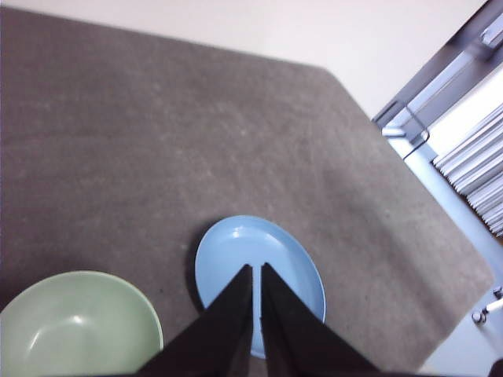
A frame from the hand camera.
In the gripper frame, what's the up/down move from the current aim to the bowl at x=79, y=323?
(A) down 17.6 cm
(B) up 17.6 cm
(A)
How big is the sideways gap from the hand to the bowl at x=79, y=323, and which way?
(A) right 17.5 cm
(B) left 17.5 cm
(B)
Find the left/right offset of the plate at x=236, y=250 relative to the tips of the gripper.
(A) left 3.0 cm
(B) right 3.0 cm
(A)
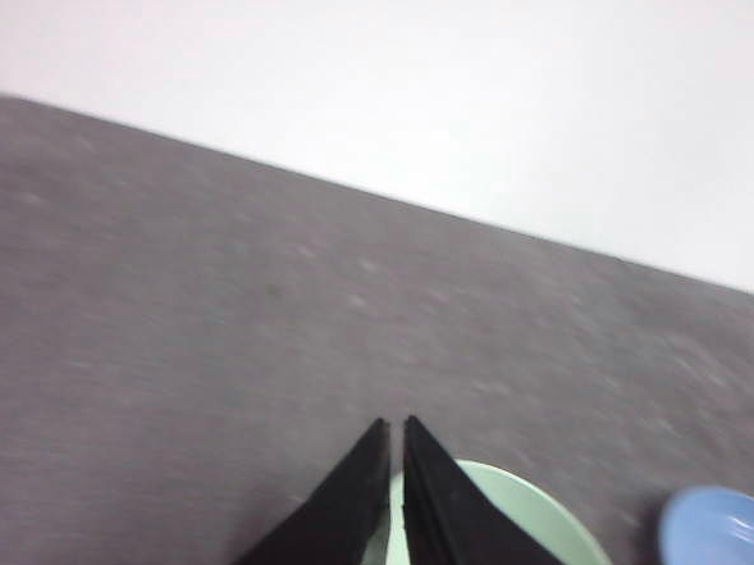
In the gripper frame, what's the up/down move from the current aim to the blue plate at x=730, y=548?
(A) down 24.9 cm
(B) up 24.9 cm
(A)
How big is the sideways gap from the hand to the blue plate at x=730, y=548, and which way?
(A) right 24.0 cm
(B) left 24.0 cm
(A)
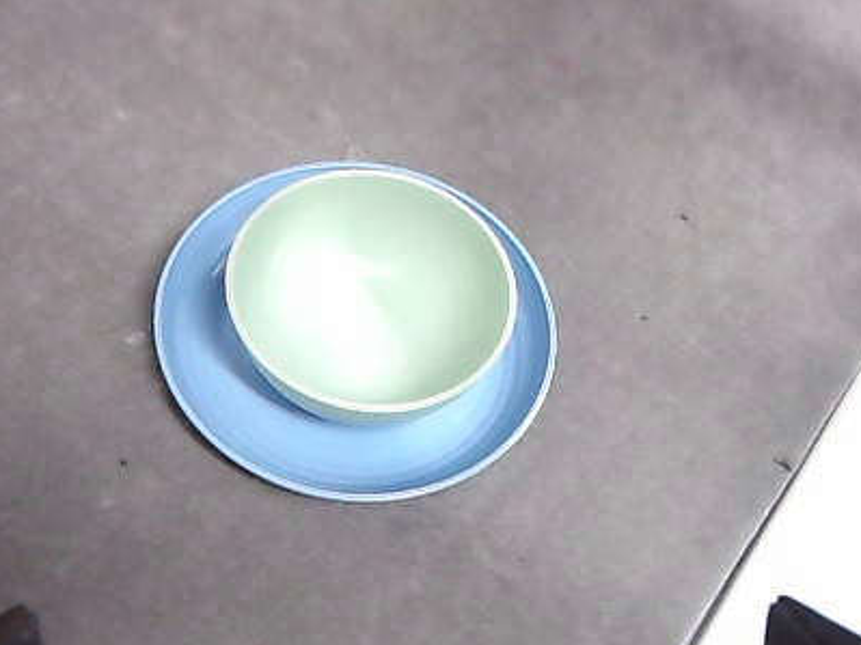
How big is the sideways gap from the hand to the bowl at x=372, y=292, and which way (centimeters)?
Left 1.9 cm
